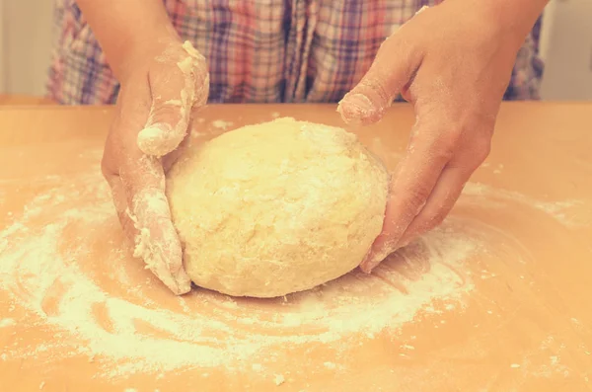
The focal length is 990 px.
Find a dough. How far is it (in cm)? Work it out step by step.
Position in the image: (275, 206)
Endpoints: (177, 226), (386, 187)
Apparent size = √((386 - 177)² + (226 - 187)²) = 213 px
Physical size ≈ 14.5 cm
Distance from the camera = focal length · physical size / apparent size = 990 · 14.5 / 213 = 67.4 cm
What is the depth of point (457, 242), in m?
0.75
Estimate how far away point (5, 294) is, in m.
0.67
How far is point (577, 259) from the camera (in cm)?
73.3
